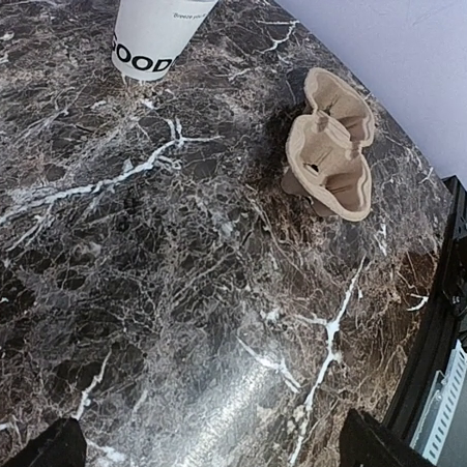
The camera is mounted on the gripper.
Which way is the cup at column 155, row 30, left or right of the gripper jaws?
For the cup at column 155, row 30, it's left.
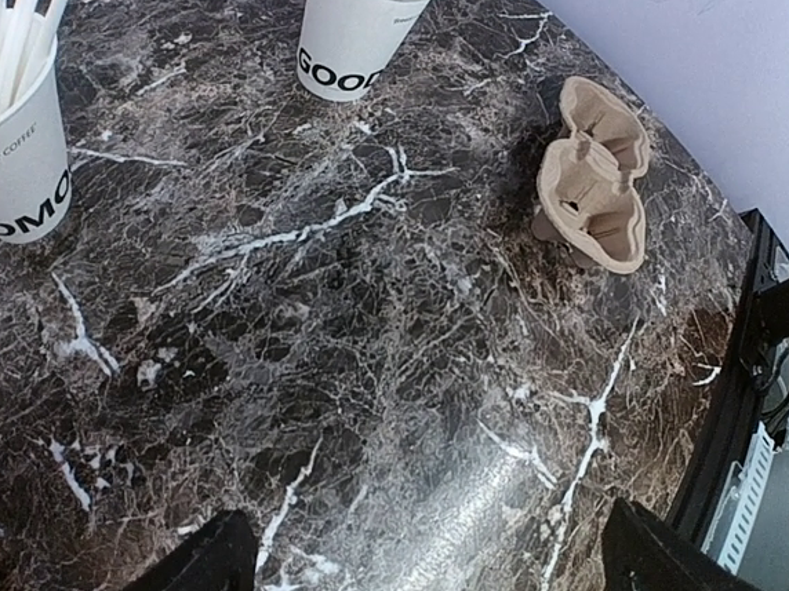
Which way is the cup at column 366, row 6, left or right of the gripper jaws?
For the cup at column 366, row 6, it's left.
